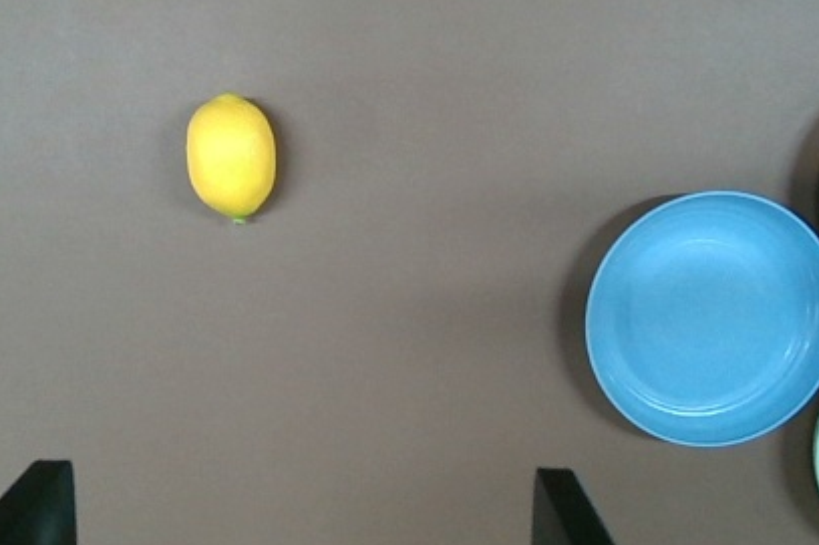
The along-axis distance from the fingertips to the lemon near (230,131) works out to 38.1 centimeters.
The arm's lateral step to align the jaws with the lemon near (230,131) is 7.5 centimeters left.
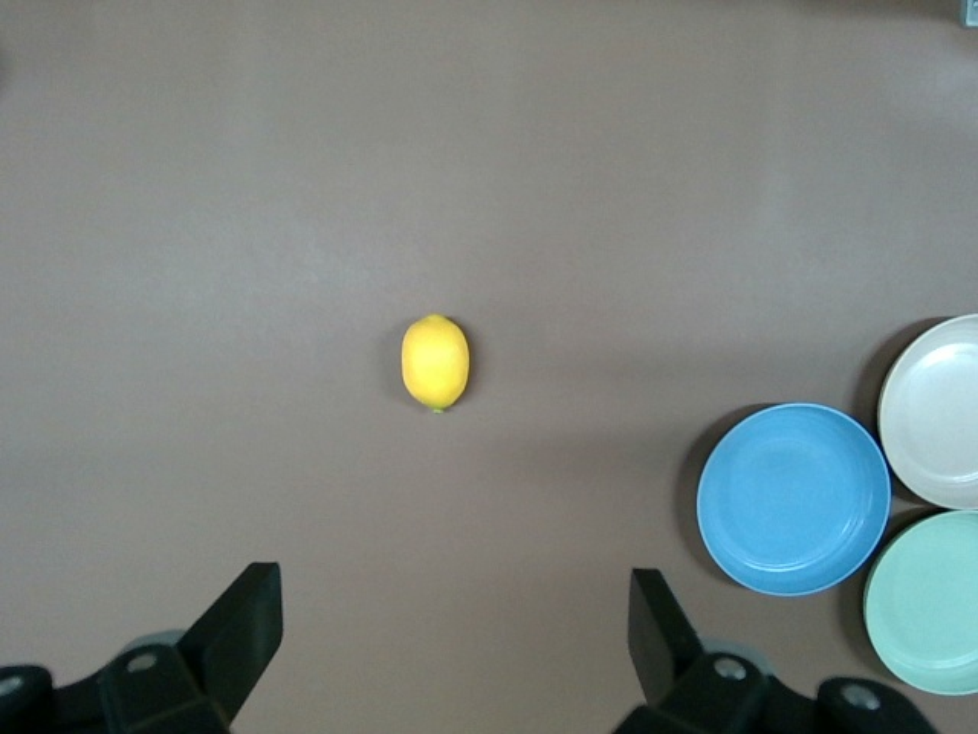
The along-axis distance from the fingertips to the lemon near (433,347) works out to 37.4 centimeters.
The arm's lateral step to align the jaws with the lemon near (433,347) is 4.5 centimeters left.
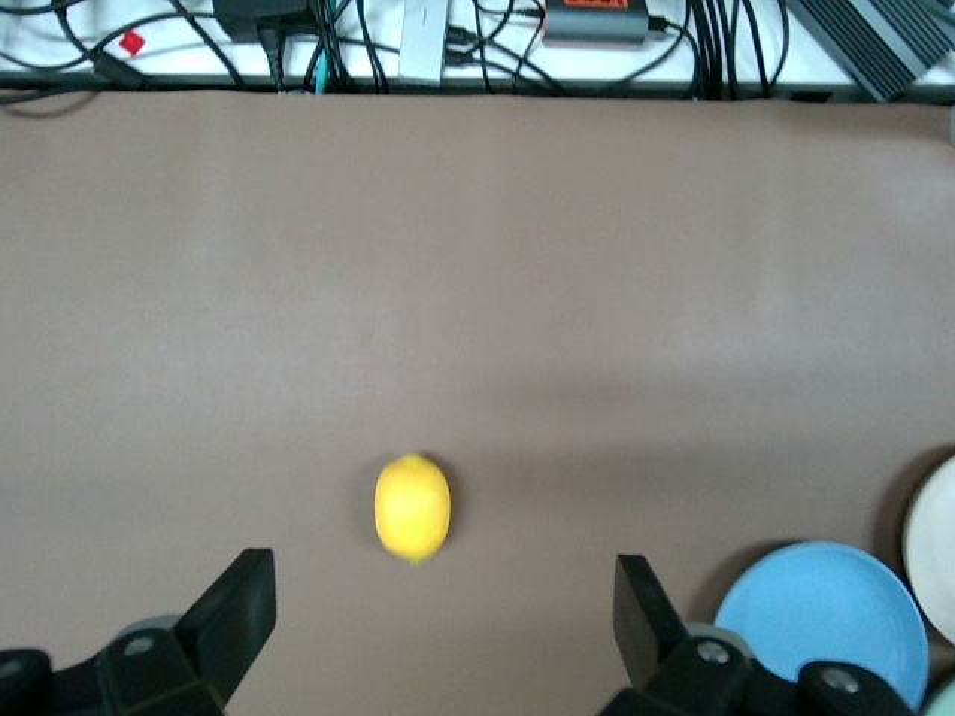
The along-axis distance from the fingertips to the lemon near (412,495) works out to 29.1 centimeters.
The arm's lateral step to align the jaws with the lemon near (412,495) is 4.6 centimeters left.
